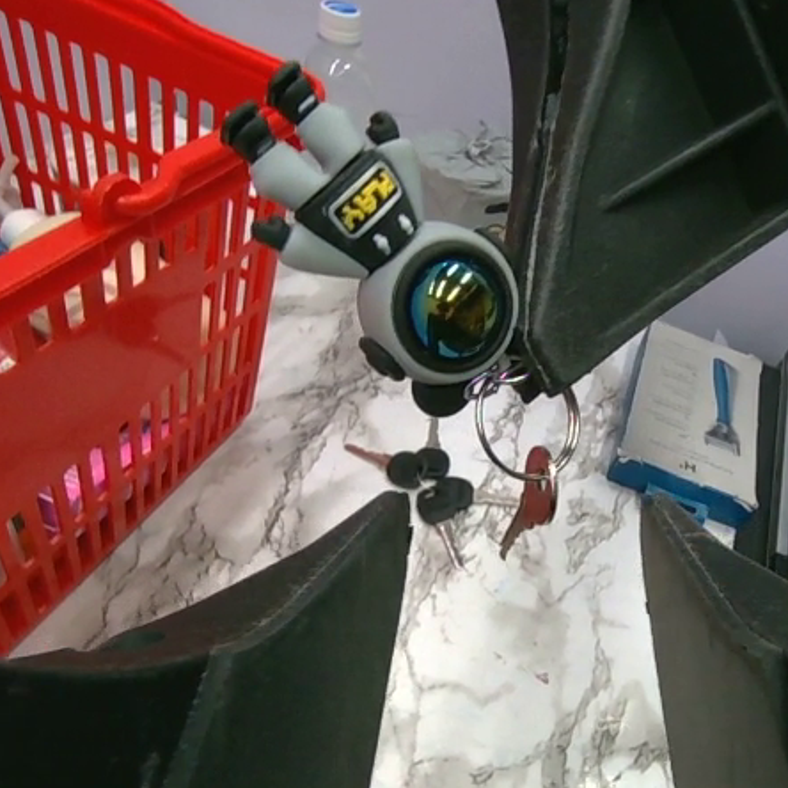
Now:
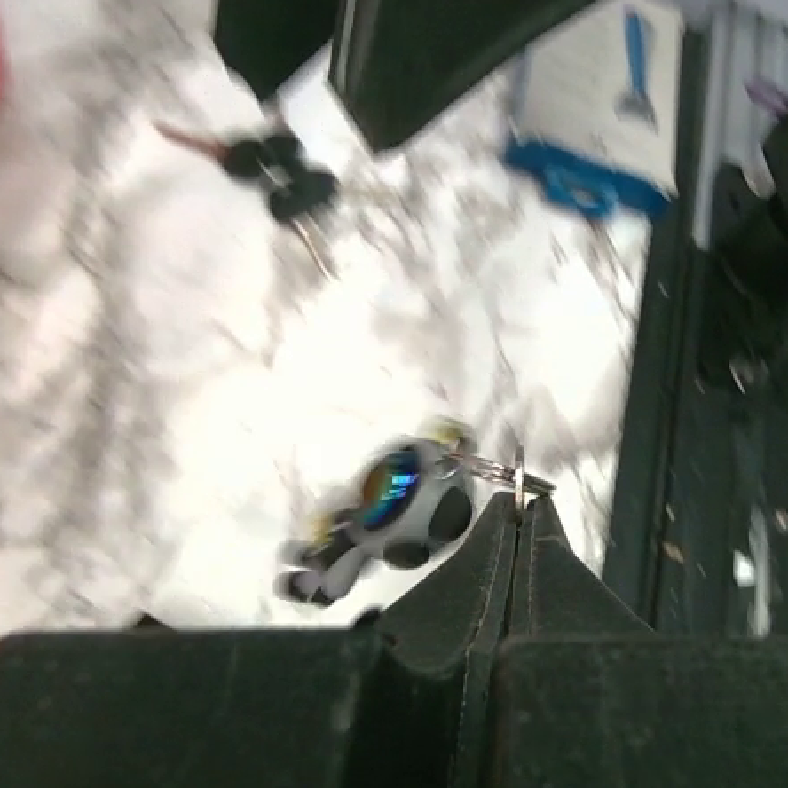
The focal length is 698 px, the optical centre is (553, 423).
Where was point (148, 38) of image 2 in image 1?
[350, 382]
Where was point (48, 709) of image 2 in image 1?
on the gripper
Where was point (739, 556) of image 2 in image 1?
out of view
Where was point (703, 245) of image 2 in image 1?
[785, 554]
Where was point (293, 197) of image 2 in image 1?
[435, 497]
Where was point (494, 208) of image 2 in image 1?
[600, 517]
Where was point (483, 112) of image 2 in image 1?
[594, 435]
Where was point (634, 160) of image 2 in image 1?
[721, 482]
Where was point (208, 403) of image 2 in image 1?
hidden
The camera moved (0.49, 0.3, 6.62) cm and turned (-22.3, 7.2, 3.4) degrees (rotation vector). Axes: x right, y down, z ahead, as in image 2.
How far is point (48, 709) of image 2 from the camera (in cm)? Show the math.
In image 1: it moves with the camera, so can't triangulate
Depth by eye ≈ 3.2 cm
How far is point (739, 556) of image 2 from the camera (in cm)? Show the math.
In image 1: out of view, so can't triangulate
Depth by eye ≈ 41.0 cm
